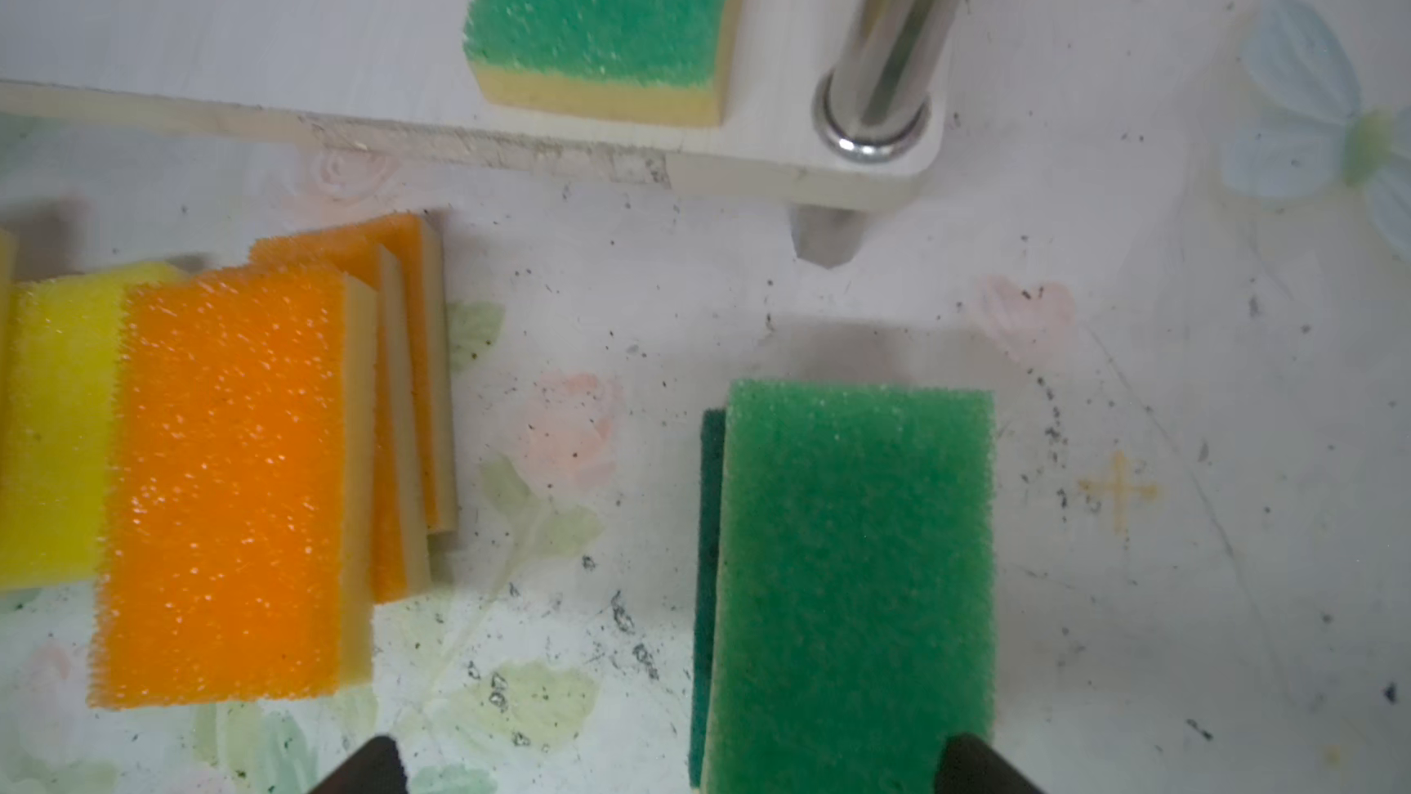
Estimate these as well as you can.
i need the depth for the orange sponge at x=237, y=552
152 millimeters
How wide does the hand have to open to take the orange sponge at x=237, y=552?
73 millimeters
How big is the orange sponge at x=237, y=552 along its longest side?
114 millimeters
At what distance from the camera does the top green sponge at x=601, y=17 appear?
142 millimeters
